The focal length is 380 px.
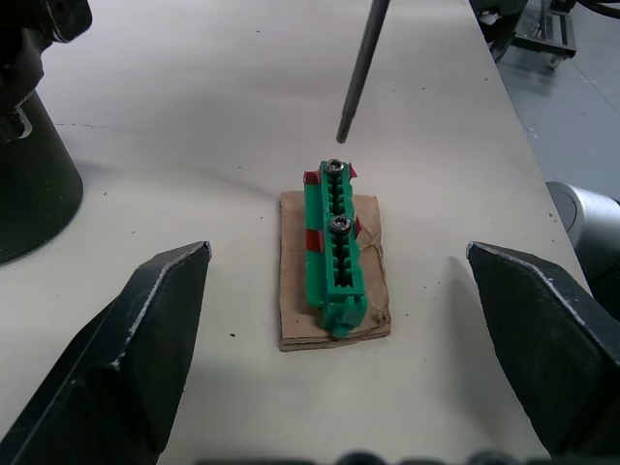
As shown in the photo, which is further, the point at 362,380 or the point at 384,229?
the point at 384,229

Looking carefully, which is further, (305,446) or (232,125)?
(232,125)

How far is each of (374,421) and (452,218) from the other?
0.217 feet

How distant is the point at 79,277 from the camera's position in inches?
3.88

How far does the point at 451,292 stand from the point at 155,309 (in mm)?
73

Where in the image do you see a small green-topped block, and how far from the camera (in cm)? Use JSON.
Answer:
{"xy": [334, 247], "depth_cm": 9.1}

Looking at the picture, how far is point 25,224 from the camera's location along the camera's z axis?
98mm

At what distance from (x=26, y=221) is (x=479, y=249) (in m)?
0.117

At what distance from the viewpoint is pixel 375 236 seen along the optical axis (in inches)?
4.22

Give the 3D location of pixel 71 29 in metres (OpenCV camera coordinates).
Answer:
(-0.048, -0.041, 0.077)

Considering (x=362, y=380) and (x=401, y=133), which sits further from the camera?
(x=401, y=133)

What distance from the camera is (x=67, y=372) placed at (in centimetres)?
5.9

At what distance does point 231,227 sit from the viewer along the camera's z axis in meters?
0.112

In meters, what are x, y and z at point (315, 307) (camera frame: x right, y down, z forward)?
(0.002, 0.019, 0.093)

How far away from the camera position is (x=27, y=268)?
0.328ft

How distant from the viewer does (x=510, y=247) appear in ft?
0.368

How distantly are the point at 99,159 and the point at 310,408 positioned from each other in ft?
0.342

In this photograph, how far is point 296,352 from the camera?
8.9 centimetres
